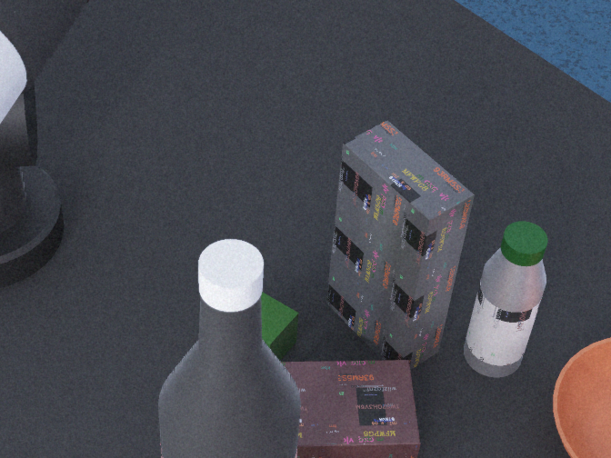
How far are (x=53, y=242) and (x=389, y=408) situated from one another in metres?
0.30

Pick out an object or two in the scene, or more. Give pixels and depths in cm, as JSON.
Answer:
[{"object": "bottle", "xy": [507, 302], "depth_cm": 81.2}, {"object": "box", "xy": [395, 243], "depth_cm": 79.1}]

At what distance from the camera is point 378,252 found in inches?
32.07

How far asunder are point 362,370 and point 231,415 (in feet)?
0.86

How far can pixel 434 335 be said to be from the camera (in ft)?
2.84

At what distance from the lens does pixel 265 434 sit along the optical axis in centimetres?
60.1

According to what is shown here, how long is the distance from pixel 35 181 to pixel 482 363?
380 millimetres

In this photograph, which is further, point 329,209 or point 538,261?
point 329,209

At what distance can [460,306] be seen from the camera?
0.92m

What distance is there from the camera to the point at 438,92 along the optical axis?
109.4 centimetres

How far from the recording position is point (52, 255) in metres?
0.93

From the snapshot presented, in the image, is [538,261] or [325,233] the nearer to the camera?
[538,261]

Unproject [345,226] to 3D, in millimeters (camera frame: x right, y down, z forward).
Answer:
(28, -2, 837)

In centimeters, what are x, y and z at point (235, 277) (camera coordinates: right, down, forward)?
(-3.2, 2.2, 53.7)

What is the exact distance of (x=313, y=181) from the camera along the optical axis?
1006mm

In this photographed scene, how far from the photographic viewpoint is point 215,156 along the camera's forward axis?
3.347ft

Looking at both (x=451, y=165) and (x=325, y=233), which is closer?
(x=325, y=233)

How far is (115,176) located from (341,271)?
239 millimetres
